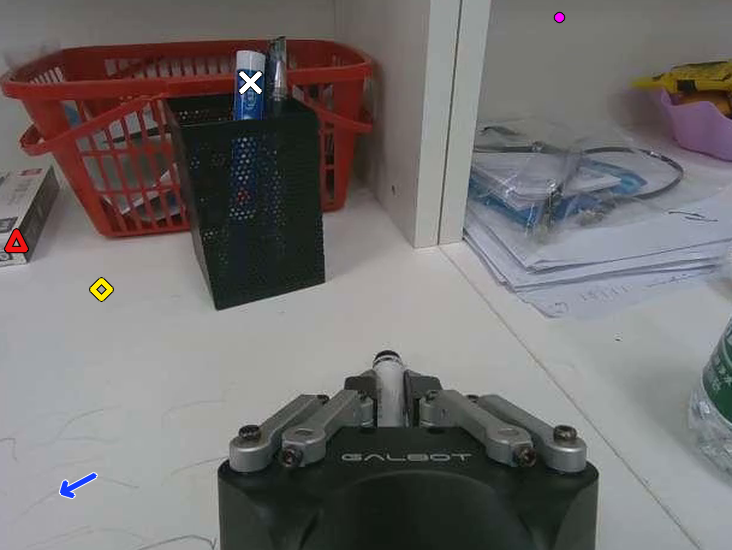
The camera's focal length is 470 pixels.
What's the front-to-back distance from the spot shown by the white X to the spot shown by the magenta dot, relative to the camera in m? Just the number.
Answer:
0.257
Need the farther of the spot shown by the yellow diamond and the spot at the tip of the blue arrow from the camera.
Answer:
spot shown by the yellow diamond
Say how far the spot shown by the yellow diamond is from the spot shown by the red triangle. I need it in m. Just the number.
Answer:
0.080
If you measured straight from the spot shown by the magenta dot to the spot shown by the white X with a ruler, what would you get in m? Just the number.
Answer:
0.425
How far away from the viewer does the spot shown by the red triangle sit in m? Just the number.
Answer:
0.319
